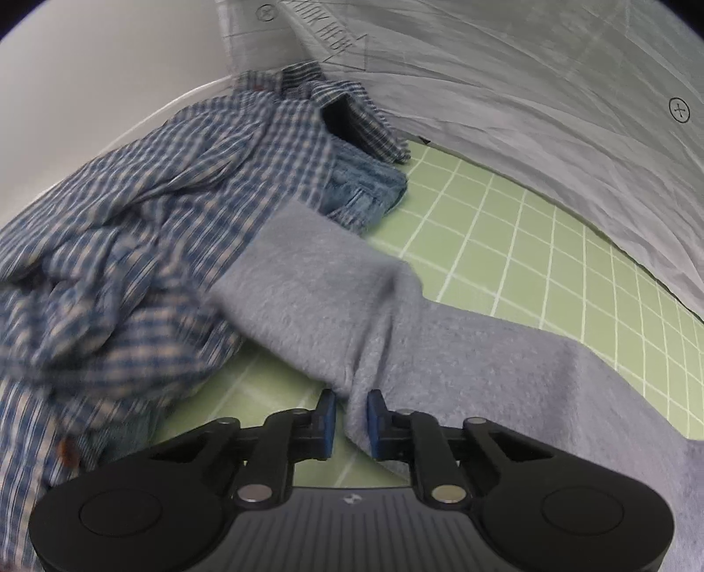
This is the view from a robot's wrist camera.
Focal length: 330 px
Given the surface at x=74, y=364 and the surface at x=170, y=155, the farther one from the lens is the surface at x=170, y=155.
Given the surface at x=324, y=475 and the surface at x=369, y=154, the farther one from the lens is the surface at x=369, y=154.
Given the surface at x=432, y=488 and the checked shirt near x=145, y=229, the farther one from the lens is the checked shirt near x=145, y=229.
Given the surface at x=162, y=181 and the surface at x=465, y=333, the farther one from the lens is the surface at x=465, y=333.
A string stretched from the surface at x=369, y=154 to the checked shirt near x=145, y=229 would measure 20.0 centimetres.
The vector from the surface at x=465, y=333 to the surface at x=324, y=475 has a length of 11.3 centimetres.
